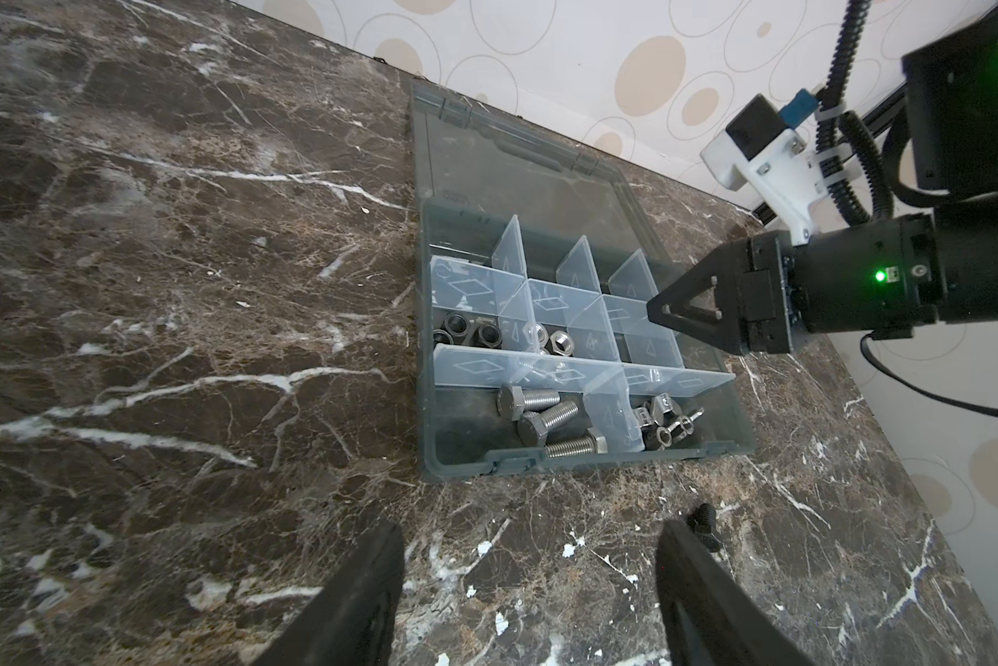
Is the dark grey organizer box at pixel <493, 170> less than 20 cm from where the fingers end? (yes/no) -> no
Relative to the hand, does the screw at pixel <585, 440> fall on the left or right? -> right
How far forward must the end effector still travel before its fingertips draw level with the silvery hex nut at pixel <559, 338> (cm)? -> about 24.3 cm
On which side, left or right, of the fingers is the silvery hex nut at pixel <559, 338>? -> right
I need the approach-axis distance from the fingertips to the screw at pixel <585, 440>. Report lengths in cm. -> about 16.1 cm
